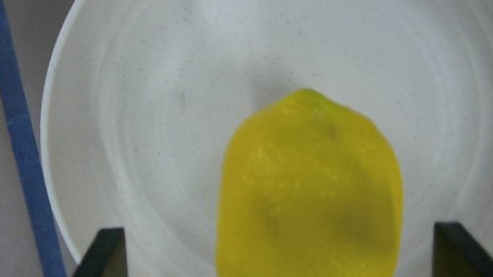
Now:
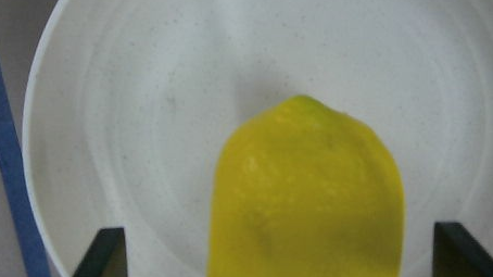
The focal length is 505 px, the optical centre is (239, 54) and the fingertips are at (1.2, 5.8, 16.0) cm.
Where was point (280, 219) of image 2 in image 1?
[286, 204]
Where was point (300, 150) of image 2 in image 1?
[304, 139]
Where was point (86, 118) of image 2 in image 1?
[99, 112]
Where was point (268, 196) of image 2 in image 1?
[275, 182]
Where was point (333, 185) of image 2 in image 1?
[336, 172]
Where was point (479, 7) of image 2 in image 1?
[474, 6]
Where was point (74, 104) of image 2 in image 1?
[89, 98]
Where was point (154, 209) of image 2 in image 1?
[164, 199]
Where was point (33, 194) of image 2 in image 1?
[50, 184]
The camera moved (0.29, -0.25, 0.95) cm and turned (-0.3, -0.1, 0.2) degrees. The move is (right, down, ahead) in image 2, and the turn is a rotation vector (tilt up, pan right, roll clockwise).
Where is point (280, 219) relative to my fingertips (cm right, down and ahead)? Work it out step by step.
Match in image 1: (286, 204)
Lens distortion: small
With the camera's turn undone = (286, 204) rotated by (0.3, 0.1, -0.2) degrees = (287, 201)
Parallax in y = 201 - 219 = -18 px
Pixels from centre = 201 - 54 = 147 px
Depth = (focal length · move down - pixels from centre · move ahead) / parallax = (505 · (-0.25) - 147 · 0.95) / (-18) = (-126.25 - 139.65) / (-18) = -265.9 / (-18) = 14.8 cm
Right of the camera = (x - centre x) · depth / focal length = (280 - 239) · 14.8 / 505 = 1.2 cm
Down from the camera = (y - centre y) · depth / focal length = (219 - 54) · 14.8 / 505 = 4.8 cm
From the fingertips = (right, down, depth) - fingertips = (1.2, 4.8, 14.8) - (1.2, 5.8, 16.0) = (0.0, -1.0, -1.2) cm
Between the fingers? maybe
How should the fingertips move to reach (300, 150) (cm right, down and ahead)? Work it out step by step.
Match in image 1: (304, 139)
Lens distortion: small
With the camera's turn undone = (304, 139) rotated by (0.3, 0.1, -0.2) degrees = (305, 136)
Parallax in y = 136 - 150 = -14 px
Pixels from centre = 136 - 54 = 82 px
Depth = (focal length · move down - pixels from centre · move ahead) / parallax = (505 · (-0.25) - 82 · 0.95) / (-14) = (-126.25 - 77.9) / (-14) = -204.15 / (-14) = 14.6 cm
Right of the camera = (x - centre x) · depth / focal length = (300 - 239) · 14.6 / 505 = 1.8 cm
Down from the camera = (y - centre y) · depth / focal length = (150 - 54) · 14.6 / 505 = 2.8 cm
From the fingertips = (right, down, depth) - fingertips = (1.8, 2.8, 14.6) - (1.2, 5.8, 16.0) = (0.6, -3.0, -1.4) cm
Between the fingers? no
